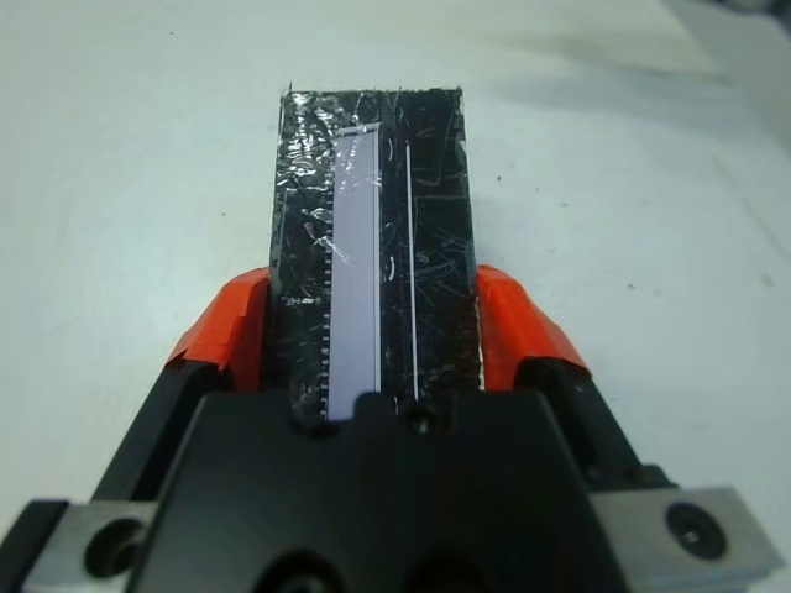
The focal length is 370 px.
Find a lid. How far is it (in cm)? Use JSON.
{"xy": [372, 266], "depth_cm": 11.5}
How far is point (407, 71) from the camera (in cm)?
25.1
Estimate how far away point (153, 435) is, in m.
0.065
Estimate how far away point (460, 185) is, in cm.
12.2
